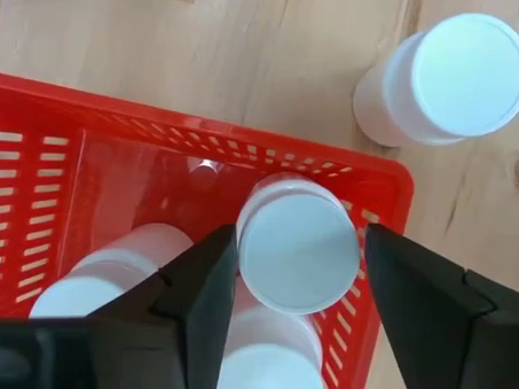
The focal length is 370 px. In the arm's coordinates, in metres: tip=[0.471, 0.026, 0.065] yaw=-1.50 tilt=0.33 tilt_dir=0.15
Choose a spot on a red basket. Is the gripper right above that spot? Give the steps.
Red basket: at (14, 161)
Spot straight below the gripper: (309, 245)
Offset right in the image ≈ -0.113 m
Offset up in the image ≈ 0.025 m
Image right, in the arm's axes = (cos(yaw), sin(yaw)) = (cos(-1.50), sin(-1.50)) = (0.071, -0.997)
Image up, in the arm's axes = (-sin(yaw), cos(yaw)) = (0.997, 0.071)
Move = offset right * image right + offset up * image up = -0.113 * (0.071, -0.997) + 0.025 * (0.997, 0.071) = (0.017, 0.114) m
New position = tip + move = (0.471, 0.026) + (0.017, 0.114) = (0.488, 0.140) m
Distance to move = sqrt(0.017^2 + 0.114^2) = 0.115 m
Lined up (within 0.02 m)? 0.115 >= 0.02, so no
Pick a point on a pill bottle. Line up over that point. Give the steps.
Pill bottle: at (298, 251)
Spot straight below the gripper: (309, 245)
Offset right in the image ≈ -0.003 m
Offset up in the image ≈ -0.001 m
Image right, in the arm's axes = (cos(yaw), sin(yaw)) = (cos(-1.50), sin(-1.50)) = (0.071, -0.997)
Image up, in the arm's axes = (-sin(yaw), cos(yaw)) = (0.997, 0.071)
Move = offset right * image right + offset up * image up = -0.003 * (0.071, -0.997) + (-0.001) * (0.997, 0.071) = (-0.001, 0.003) m
New position = tip + move = (0.471, 0.026) + (-0.001, 0.003) = (0.470, 0.029) m
Distance to move = sqrt((-0.001)^2 + 0.003^2) = 0.003 m
Already lined up (within 0.02 m)? 0.003 < 0.02, so yes
